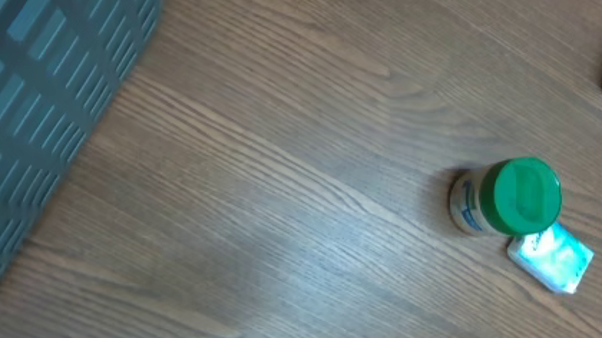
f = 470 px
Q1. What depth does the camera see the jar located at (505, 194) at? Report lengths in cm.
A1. Around 37.9 centimetres

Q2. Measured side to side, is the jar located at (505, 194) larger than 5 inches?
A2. No

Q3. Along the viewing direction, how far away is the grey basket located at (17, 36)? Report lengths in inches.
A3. Around 7.5 inches

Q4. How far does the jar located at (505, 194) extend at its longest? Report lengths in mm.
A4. Around 97 millimetres

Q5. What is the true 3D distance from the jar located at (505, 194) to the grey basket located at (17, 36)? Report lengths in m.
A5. Around 0.330 metres

